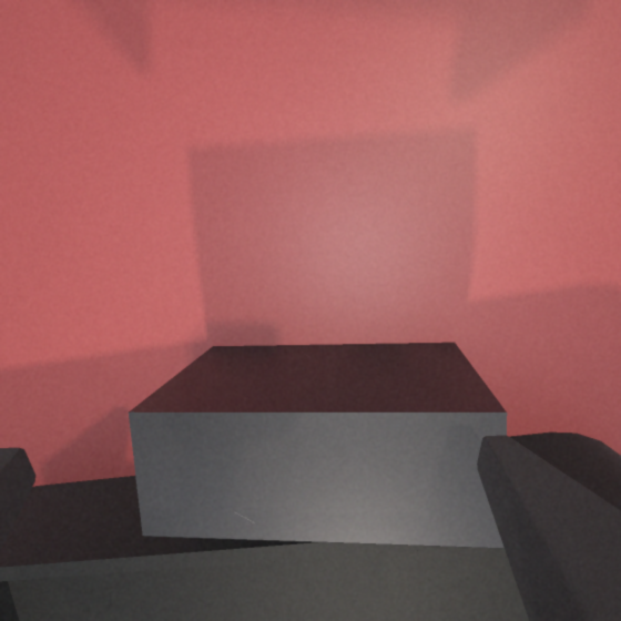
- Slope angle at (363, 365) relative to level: 90°
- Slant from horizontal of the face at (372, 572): 0°
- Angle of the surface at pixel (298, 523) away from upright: 90°
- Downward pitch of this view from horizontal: 78°
